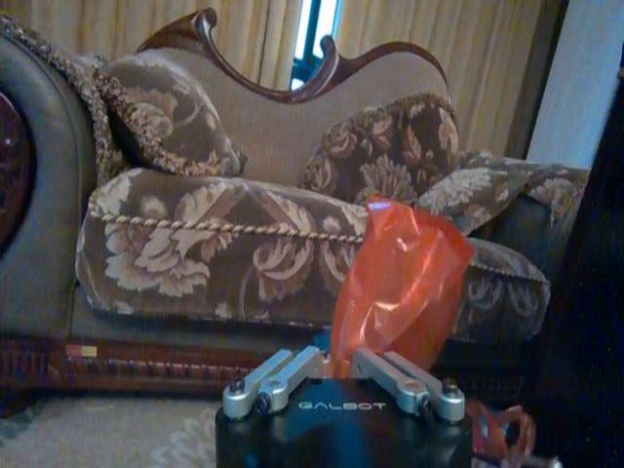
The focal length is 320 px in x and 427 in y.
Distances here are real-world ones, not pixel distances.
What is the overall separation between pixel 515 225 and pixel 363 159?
640mm

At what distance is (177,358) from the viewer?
2.482 feet

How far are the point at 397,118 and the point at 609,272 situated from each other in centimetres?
113.2

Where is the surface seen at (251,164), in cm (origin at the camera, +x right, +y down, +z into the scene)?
(-30.3, -25.2, 145.6)

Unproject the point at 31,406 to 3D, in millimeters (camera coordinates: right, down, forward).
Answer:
(-662, 294, 731)

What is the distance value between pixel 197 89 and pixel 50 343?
0.565m

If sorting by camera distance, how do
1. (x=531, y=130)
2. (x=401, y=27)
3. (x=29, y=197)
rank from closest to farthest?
(x=29, y=197) < (x=401, y=27) < (x=531, y=130)

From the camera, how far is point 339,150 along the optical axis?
1.408 metres

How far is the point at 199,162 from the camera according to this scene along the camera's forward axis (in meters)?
0.760

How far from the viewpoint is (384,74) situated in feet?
5.926

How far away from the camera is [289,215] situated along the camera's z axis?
73.5 centimetres

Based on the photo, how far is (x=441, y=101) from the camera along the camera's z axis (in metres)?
1.680

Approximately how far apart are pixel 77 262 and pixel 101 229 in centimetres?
7.2

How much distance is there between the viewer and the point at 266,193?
2.475 ft

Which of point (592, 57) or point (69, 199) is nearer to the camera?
point (69, 199)

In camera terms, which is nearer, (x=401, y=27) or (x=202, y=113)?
(x=202, y=113)

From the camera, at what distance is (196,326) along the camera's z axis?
762mm

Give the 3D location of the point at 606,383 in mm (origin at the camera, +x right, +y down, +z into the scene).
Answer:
(471, 179, 514)

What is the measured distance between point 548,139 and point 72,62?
3.342 metres

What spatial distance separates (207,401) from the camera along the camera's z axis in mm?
880

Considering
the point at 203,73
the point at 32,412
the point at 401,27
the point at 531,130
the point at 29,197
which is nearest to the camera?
the point at 29,197

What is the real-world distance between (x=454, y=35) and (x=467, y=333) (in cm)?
231.4

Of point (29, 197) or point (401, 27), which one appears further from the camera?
point (401, 27)
